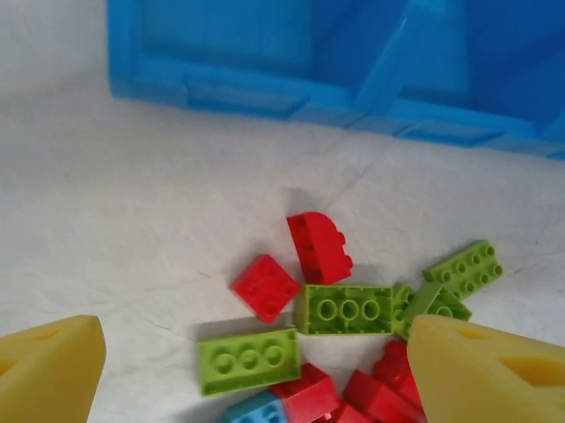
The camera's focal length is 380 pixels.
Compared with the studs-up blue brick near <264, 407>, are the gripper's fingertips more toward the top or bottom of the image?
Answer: Top
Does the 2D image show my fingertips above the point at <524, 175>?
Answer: No
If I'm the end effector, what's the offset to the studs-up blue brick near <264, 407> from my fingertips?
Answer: Right by 6 mm / down by 142 mm / forward by 78 mm
